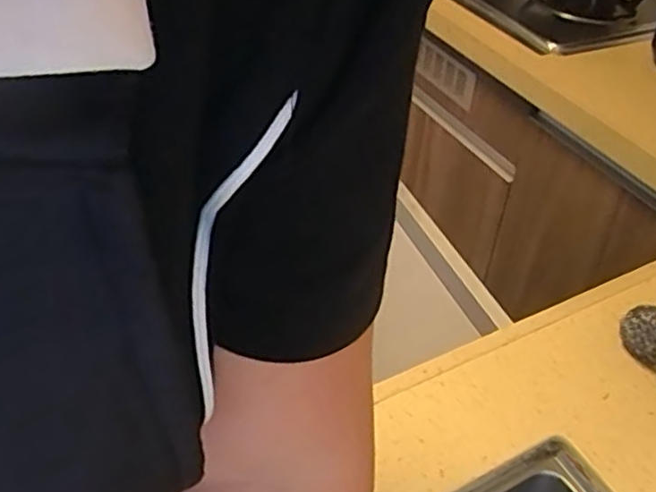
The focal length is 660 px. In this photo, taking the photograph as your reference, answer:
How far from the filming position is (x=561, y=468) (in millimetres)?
525

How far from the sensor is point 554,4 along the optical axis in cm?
124.0

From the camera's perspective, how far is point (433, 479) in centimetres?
49.8

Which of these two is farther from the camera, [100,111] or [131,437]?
[131,437]

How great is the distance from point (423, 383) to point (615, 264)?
56.3cm

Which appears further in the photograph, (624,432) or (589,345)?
(589,345)

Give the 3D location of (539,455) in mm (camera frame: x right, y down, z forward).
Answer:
(174, 173, 531)

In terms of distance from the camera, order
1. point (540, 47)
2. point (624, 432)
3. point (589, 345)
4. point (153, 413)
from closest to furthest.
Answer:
point (153, 413)
point (624, 432)
point (589, 345)
point (540, 47)

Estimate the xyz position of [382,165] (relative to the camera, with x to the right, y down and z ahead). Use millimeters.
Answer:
(18, -27, 217)

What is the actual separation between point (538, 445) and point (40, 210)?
0.488 metres

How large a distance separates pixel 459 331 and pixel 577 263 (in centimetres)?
33.2

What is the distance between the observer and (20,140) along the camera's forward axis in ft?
0.403

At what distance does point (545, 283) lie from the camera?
112.9 centimetres

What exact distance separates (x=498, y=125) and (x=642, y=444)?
749 mm

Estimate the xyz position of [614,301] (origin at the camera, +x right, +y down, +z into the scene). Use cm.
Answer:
(29.2, 5.6, 64.7)

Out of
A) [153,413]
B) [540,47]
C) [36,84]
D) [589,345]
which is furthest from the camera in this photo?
[540,47]

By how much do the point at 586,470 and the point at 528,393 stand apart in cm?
7.8

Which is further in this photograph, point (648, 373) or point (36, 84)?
point (648, 373)

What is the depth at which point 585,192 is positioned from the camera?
1005mm

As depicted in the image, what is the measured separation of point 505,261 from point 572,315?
59.8cm

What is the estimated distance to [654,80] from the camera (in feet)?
3.854

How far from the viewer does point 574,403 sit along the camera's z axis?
0.548 metres

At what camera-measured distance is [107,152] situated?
0.126m
